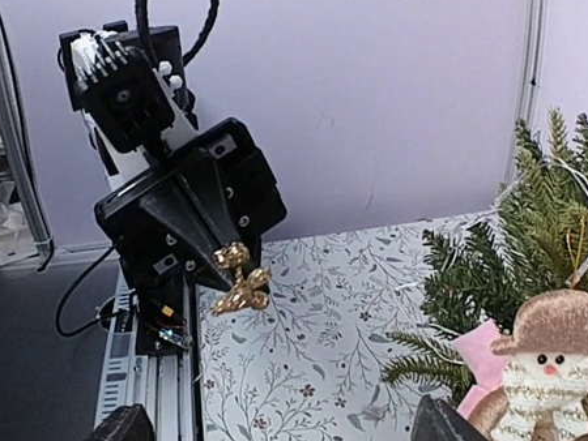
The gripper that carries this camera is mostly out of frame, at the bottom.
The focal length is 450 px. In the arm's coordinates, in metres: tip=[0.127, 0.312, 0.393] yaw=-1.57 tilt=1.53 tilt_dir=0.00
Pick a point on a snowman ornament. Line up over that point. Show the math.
Snowman ornament: pixel (537, 418)
Spot straight below the gripper: below the picture
Offset right in the picture ≈ 0.125 m
Offset up in the picture ≈ 0.047 m
Picture right, in the arm's axes = (cos(yaw), sin(yaw)) = (cos(-1.57), sin(-1.57)) = (0.001, -1.000)
Picture up, in the arm's axes = (-sin(yaw), cos(yaw)) = (1.000, 0.001)
Move = offset right × picture right + offset up × picture up = 0.125 × (0.001, -1.000) + 0.047 × (1.000, 0.001) = (0.047, -0.125) m
Target = tip + move = (0.127, 0.312) + (0.047, -0.125) = (0.174, 0.187) m
Length of the move = √(0.047² + (-0.125)²) = 0.134 m
Lined up to begin with (within 0.02 m)? 0.134 ≥ 0.02, so no
